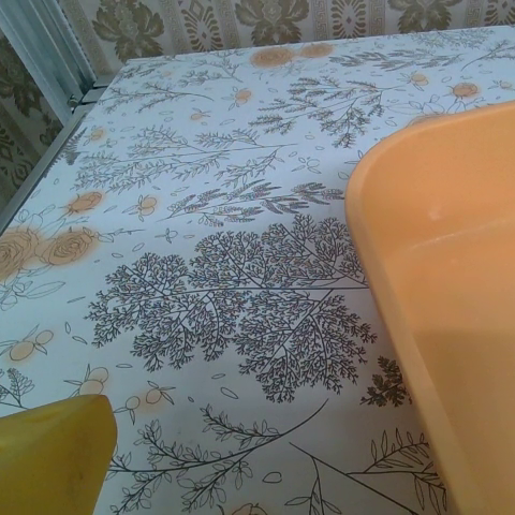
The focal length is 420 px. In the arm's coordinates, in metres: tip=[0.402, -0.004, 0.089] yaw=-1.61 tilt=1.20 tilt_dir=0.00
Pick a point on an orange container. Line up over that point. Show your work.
Orange container: at (498, 219)
Spot straight below the gripper: (341, 494)
Offset right in the picture ≈ 0.086 m
Offset up in the picture ≈ 0.116 m
Picture right, in the arm's axes = (cos(yaw), sin(yaw)) = (cos(-1.61), sin(-1.61)) = (-0.039, -0.999)
Picture up, in the arm's axes = (-sin(yaw), cos(yaw)) = (0.999, -0.039)
Move = offset right × picture right + offset up × picture up = 0.086 × (-0.039, -0.999) + 0.116 × (0.999, -0.039) = (0.113, -0.090) m
Target = tip + move = (0.402, -0.004) + (0.113, -0.090) = (0.515, -0.094) m
Length of the move = √(0.113² + (-0.090)²) = 0.144 m
Lined up before the move (within 0.02 m)? 0.144 ≥ 0.02, so no
